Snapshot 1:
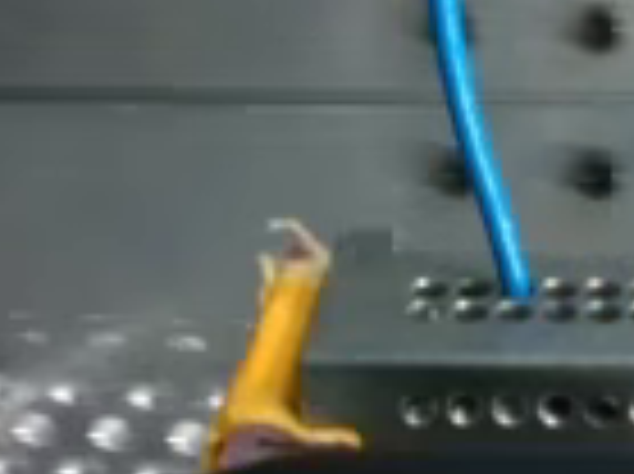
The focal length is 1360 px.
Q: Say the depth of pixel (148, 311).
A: 325 mm, roughly.
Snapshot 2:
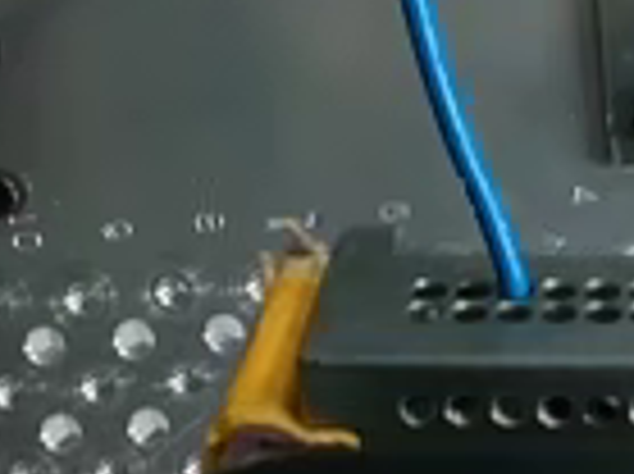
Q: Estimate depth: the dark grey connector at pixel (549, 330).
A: 113 mm from the camera.
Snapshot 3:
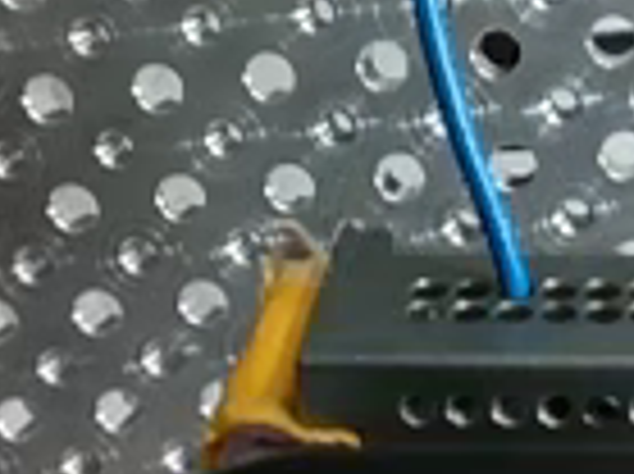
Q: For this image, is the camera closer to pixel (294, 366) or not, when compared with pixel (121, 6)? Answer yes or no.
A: yes
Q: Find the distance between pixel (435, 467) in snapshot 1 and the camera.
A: Depth: 86 mm.
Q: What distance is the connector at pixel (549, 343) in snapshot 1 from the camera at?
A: 112 mm or so.
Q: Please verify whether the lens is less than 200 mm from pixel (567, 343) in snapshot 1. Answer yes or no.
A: yes
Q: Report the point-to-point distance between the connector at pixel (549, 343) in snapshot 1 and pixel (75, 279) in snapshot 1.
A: Straight line: 230 mm.
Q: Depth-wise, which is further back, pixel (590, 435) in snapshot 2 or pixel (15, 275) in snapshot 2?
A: Pixel (15, 275) in snapshot 2, I'd say.
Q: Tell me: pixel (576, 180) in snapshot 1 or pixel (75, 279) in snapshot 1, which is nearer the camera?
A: Pixel (576, 180) in snapshot 1 is nearer.
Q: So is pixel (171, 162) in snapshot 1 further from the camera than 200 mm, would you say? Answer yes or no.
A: yes
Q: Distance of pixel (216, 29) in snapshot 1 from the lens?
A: It's about 300 mm away.
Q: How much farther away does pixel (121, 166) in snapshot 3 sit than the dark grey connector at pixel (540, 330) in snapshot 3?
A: It's 140 mm farther away.
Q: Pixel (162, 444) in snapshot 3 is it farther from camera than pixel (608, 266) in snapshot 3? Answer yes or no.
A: yes
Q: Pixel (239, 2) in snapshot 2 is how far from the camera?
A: 286 mm from the camera.
